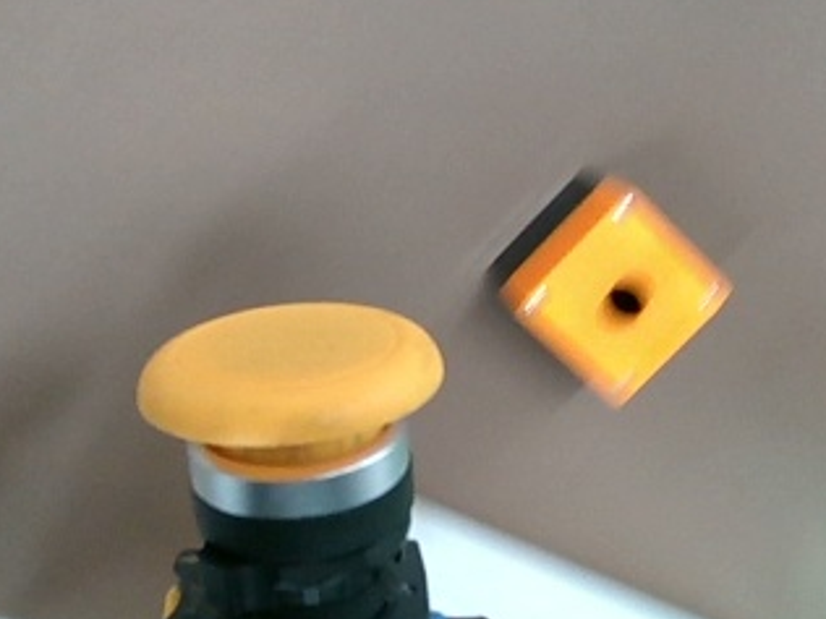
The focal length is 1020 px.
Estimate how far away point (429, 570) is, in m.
0.532
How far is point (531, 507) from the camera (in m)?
0.584
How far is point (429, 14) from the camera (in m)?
0.488
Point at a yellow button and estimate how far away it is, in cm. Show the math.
Position in the image: (299, 382)
Edges: (139, 385), (437, 385)
Size in pixels = 437 - 139 = 298 px
Actual size ~ 4.0 cm
Depth = focal length * actual size / size in pixels = 1020 * 4.0 / 298 = 13.7 cm
